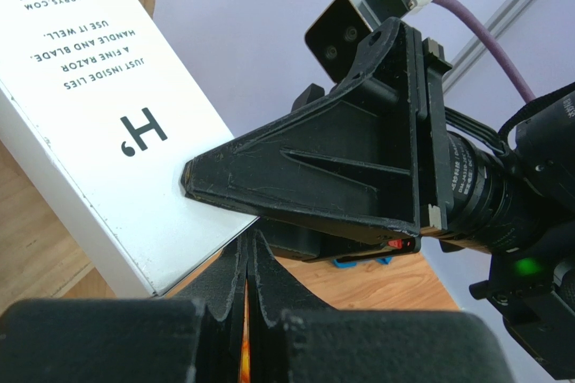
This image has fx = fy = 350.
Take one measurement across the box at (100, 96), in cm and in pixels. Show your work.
True size ≈ 6.5 cm
Opposite edges: (16, 159), (169, 46)
Apparent size = √((169 - 16)² + (159 - 46)²) = 190 px
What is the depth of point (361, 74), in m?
0.140
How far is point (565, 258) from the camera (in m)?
0.173
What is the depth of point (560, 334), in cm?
17.5
